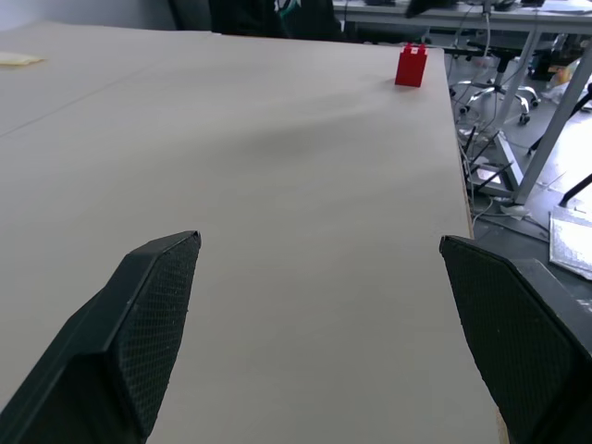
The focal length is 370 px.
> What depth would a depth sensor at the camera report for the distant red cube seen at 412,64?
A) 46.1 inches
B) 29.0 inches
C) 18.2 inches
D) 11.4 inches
C
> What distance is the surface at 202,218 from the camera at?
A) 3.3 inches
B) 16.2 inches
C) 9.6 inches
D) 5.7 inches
C
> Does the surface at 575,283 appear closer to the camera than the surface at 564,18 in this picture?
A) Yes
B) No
B
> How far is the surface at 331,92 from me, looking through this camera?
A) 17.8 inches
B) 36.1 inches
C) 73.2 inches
A
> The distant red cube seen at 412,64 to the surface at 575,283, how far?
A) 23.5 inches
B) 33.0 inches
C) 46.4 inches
C
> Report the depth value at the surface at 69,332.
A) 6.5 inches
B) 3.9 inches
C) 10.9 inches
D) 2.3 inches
D
